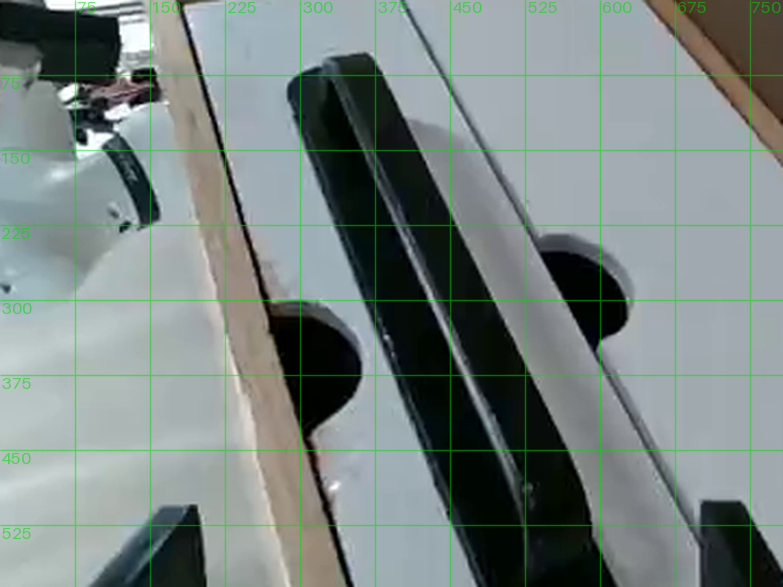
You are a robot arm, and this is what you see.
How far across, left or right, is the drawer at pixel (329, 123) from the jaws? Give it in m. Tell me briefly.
0.05 m to the left to line up with the drawer at pixel (329, 123).
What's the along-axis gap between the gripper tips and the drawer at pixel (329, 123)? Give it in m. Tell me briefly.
It's 0.12 m.
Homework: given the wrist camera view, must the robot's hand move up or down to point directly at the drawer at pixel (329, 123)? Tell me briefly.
Move the hand up.
